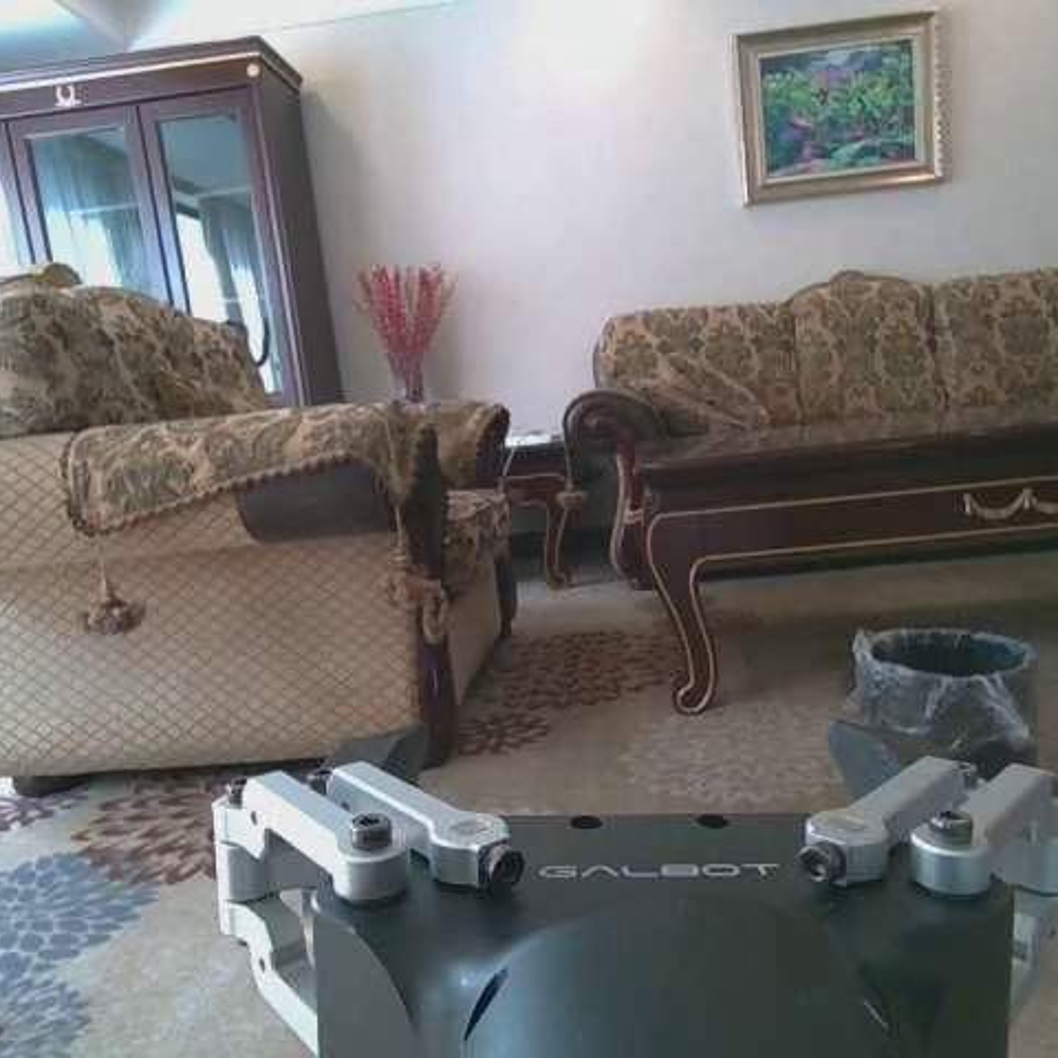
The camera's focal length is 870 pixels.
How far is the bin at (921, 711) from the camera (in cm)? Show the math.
Actual size ≈ 22.5 cm
Endpoints: (843, 711), (1034, 711)
Apparent size = 1034 - 843 = 191 px
Depth = focal length × actual size / apparent size = 870 × 22.5 / 191 = 102.5 cm
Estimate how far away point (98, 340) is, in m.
1.631
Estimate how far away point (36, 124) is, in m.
3.189
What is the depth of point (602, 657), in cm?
213.9
